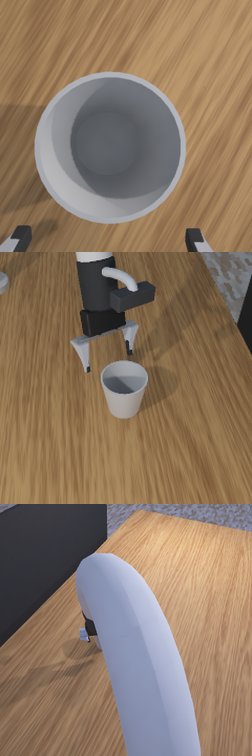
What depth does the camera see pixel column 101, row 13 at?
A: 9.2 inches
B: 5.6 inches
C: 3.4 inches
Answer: A
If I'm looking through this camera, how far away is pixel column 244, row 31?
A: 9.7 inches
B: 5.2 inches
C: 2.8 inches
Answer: A
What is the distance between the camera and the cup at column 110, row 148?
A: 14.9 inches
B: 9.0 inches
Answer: B
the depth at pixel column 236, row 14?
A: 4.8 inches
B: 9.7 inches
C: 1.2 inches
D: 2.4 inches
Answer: B
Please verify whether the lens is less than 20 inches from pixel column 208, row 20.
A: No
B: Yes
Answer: B
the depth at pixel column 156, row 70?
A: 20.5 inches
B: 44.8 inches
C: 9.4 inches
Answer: C
